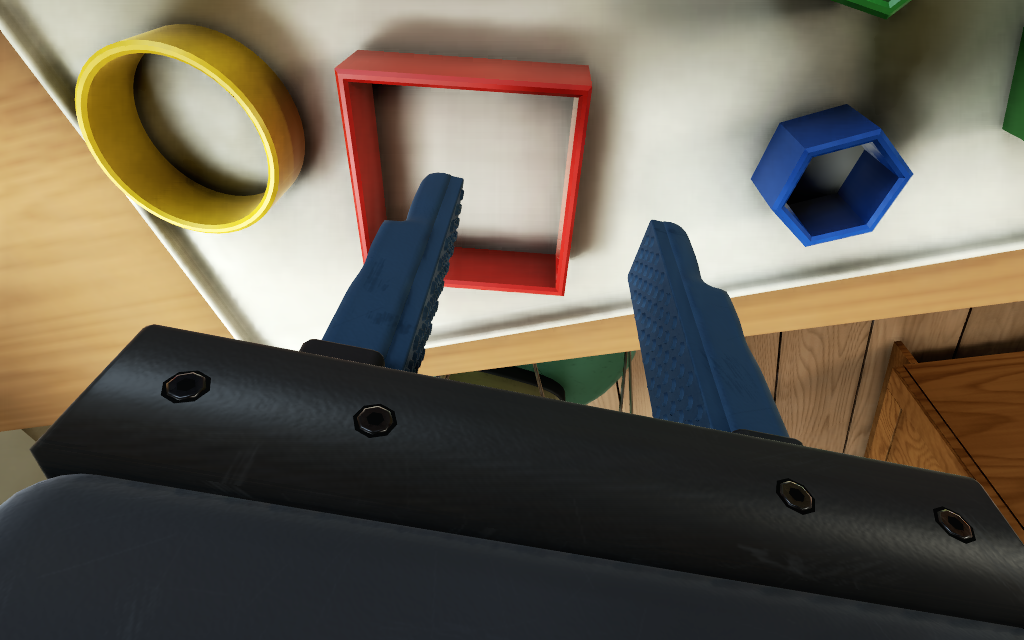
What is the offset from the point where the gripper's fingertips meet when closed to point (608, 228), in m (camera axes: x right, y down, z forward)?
(0.028, -0.011, 0.062)

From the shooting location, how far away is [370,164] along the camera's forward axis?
0.617 feet

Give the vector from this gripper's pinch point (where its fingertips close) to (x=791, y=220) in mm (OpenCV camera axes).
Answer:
(82, -8, 27)

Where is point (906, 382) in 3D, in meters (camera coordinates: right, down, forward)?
(0.900, 0.143, 1.223)

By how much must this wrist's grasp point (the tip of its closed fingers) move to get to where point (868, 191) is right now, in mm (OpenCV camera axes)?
(109, -18, 30)

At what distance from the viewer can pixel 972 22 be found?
16.2 centimetres

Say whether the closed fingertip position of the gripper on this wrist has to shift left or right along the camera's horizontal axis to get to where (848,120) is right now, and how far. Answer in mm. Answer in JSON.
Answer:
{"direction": "right", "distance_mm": 95}

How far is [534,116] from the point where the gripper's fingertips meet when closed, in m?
0.06

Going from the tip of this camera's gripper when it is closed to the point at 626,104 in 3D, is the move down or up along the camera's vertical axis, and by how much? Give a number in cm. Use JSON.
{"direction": "up", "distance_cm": 4.8}

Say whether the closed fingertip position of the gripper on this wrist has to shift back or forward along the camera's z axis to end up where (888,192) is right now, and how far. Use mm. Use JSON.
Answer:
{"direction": "forward", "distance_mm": 20}

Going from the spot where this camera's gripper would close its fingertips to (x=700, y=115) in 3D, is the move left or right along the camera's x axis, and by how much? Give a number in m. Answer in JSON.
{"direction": "right", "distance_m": 0.054}

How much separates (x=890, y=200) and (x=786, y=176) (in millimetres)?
34

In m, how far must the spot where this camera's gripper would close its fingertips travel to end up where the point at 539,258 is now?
0.07

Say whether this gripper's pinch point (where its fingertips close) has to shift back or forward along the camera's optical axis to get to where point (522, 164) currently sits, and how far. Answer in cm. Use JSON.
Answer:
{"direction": "forward", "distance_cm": 4.8}

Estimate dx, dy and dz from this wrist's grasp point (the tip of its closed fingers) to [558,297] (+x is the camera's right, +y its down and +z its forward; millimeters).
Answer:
(10, 15, 85)

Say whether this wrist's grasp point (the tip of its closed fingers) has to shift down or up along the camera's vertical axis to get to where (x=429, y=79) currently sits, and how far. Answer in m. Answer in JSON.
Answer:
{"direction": "up", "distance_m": 0.045}

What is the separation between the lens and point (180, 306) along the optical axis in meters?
0.26

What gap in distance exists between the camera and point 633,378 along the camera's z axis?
1.45 m

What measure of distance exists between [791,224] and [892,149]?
34 millimetres

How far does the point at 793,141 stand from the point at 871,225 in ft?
0.13
